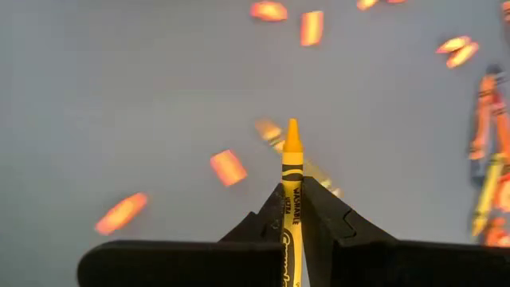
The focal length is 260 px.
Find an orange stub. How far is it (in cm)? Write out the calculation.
Location: (126, 210)
Endpoints: (116, 206), (128, 221)
Apparent span = √((128 − 116)² + (221 − 206)²) = 19 px
True span ≈ 1.4 cm
Distance = focal length × true span / apparent span = 260 × 1.4 / 19 = 19.2 cm
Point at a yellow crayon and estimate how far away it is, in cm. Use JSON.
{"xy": [295, 271], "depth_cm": 9.3}
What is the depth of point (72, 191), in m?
0.170
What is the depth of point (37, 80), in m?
0.167
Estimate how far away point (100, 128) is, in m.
0.176
